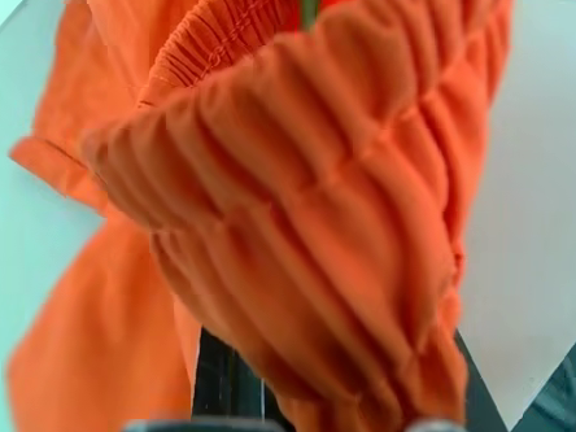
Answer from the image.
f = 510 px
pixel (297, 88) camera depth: 8.3 centimeters
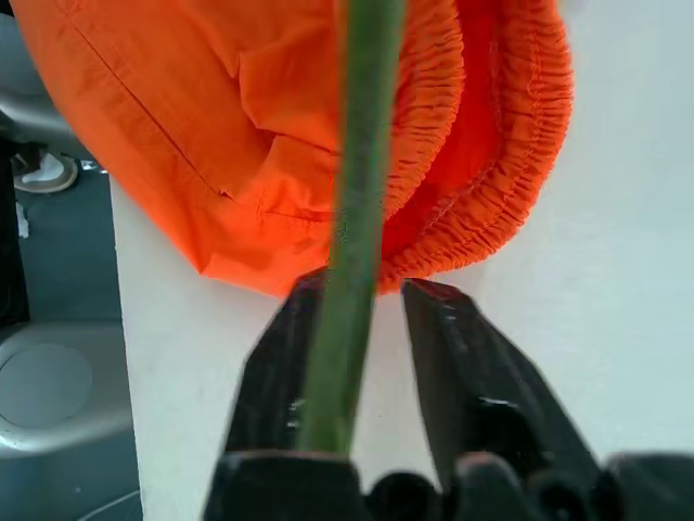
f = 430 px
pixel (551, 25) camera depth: 10.8 centimeters
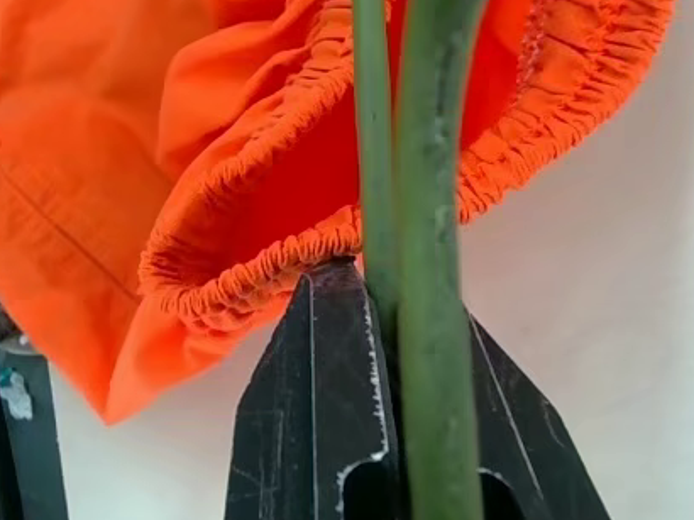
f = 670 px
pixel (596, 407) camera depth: 17.8 centimeters
